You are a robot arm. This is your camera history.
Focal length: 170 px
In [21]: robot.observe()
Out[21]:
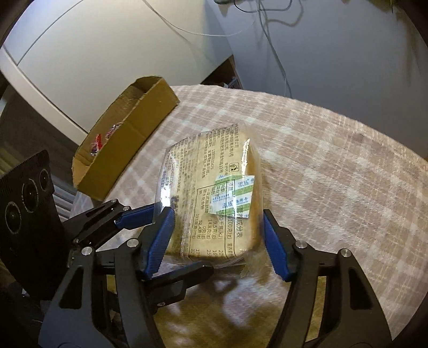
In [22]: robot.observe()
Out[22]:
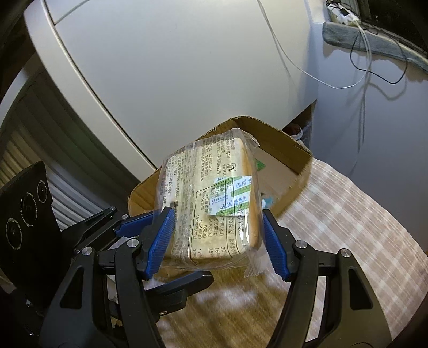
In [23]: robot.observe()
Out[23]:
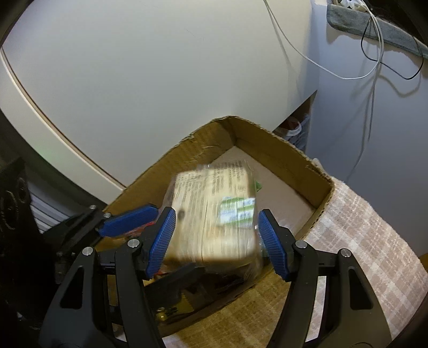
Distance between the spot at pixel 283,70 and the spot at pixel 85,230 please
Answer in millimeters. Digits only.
441
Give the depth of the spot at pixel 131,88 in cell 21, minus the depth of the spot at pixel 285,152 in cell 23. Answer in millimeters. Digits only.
184
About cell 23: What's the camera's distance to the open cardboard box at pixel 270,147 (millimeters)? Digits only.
182
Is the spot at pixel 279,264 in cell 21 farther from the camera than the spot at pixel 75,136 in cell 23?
no
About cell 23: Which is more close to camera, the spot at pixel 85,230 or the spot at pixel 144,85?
spot at pixel 85,230
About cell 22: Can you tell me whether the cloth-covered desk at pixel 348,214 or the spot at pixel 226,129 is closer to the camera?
cloth-covered desk at pixel 348,214
